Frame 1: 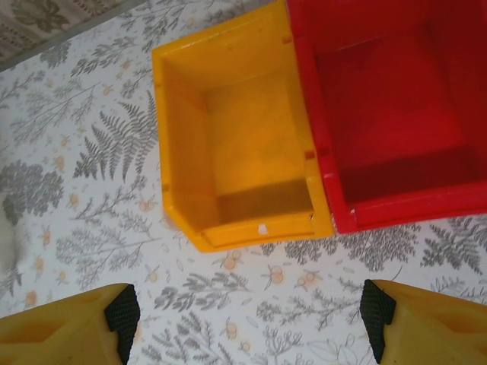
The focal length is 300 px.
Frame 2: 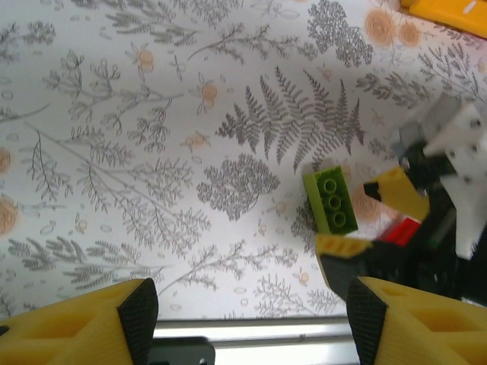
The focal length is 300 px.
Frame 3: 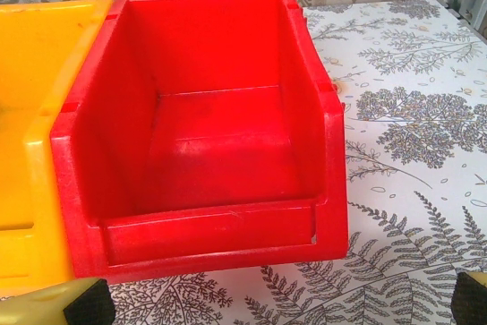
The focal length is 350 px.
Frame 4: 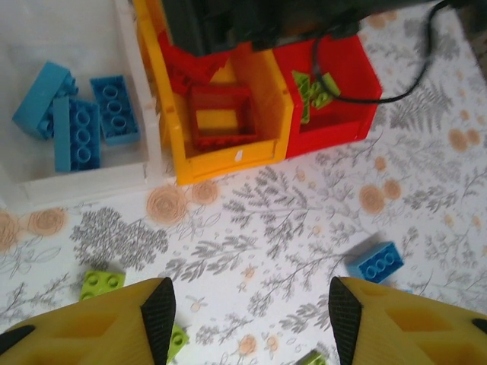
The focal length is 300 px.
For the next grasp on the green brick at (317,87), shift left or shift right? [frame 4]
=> right
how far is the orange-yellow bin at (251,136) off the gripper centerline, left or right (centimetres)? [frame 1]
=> 0.6 centimeters right
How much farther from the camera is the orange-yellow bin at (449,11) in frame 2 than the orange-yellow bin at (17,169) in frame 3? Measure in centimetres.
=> 8.2 centimeters
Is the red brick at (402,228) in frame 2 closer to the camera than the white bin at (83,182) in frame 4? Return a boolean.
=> false
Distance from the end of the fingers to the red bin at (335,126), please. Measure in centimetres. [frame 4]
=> 28.3 centimeters
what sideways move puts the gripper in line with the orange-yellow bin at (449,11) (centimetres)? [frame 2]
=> 21.3 centimeters right
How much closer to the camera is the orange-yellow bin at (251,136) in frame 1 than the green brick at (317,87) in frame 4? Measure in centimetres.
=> 7.6 centimeters
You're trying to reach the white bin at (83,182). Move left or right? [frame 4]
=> left
